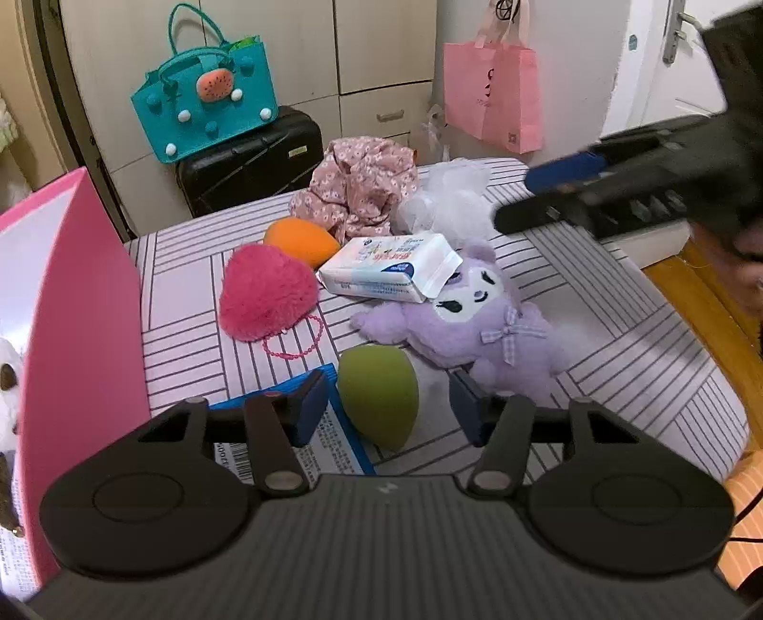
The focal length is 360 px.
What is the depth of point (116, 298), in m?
0.18
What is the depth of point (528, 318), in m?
0.18
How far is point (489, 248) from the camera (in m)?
0.22
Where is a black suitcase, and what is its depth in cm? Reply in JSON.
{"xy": [271, 160], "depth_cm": 72.7}
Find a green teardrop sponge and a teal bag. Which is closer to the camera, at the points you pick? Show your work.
Green teardrop sponge: pixel (377, 384), depth ≈ 16.3 cm
Teal bag: pixel (208, 95), depth ≈ 55.3 cm
Depths: 16.3 < 55.3
Closer: green teardrop sponge
